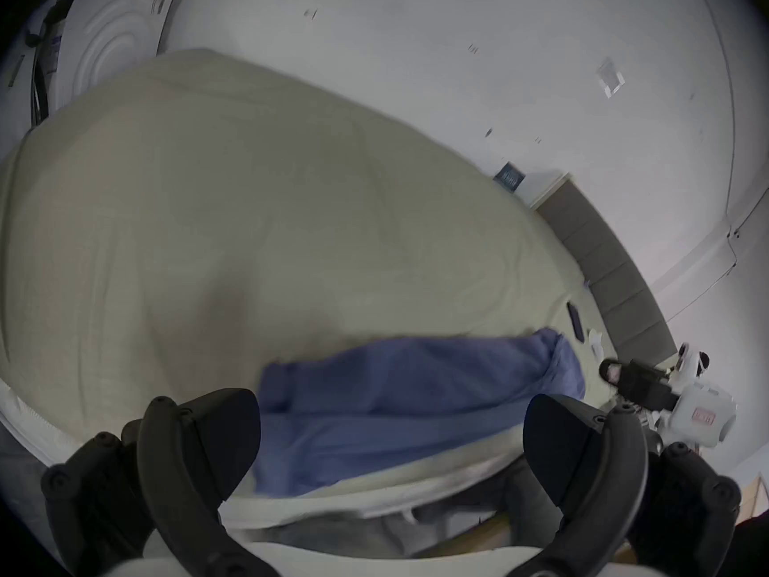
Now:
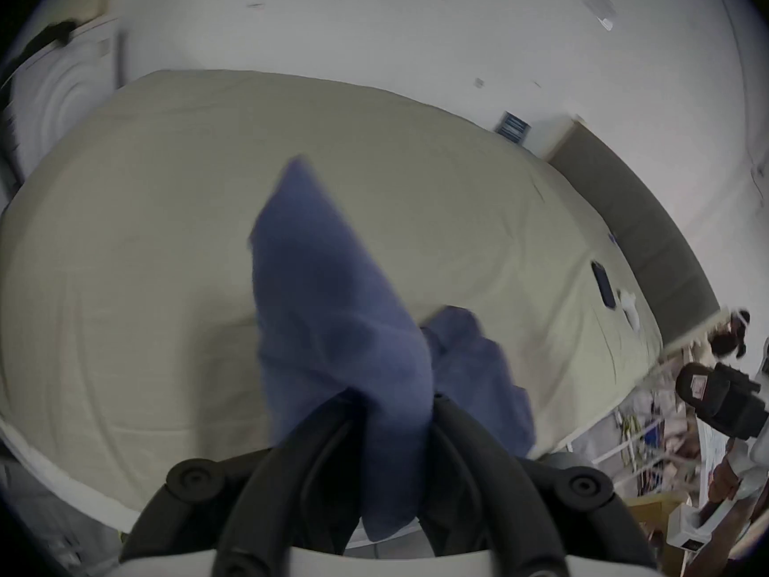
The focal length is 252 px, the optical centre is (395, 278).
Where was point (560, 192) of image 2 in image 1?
[545, 239]
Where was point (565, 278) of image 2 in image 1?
[547, 310]
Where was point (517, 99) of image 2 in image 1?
[518, 152]
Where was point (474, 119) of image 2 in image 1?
[478, 164]
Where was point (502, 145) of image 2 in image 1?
[500, 192]
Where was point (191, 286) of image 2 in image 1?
[292, 270]
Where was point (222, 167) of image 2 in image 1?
[300, 168]
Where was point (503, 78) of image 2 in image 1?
[511, 132]
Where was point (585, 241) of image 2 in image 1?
[564, 285]
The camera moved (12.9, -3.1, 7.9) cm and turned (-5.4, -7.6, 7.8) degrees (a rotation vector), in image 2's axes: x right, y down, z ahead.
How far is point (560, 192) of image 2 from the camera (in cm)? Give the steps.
Match in image 1: (545, 239)
Lens distortion: too large to triangulate
Depth by eye: about 83.0 cm
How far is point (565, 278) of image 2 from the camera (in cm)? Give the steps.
Match in image 1: (547, 310)
Lens distortion: too large to triangulate
Depth by eye: about 48.5 cm
